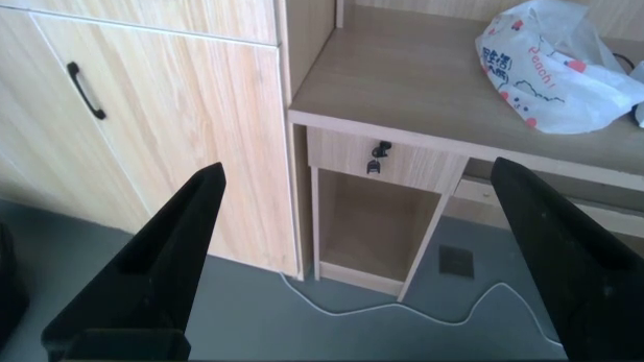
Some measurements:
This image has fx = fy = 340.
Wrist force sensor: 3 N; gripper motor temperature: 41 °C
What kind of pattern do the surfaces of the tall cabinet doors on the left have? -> Light wood grain
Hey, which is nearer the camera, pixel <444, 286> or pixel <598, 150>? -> pixel <598, 150>
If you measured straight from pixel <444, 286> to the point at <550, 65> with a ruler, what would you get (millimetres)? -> 726
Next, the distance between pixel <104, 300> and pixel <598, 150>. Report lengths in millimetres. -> 656
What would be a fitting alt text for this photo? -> A robot gripper's view of a wooden desk and cabinet, with a printed plastic bag on the desktop and a white cable on the grey floor.
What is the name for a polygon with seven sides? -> A heptagon
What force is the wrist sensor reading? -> 3 N
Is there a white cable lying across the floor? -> Yes, a white cable runs across the floor.
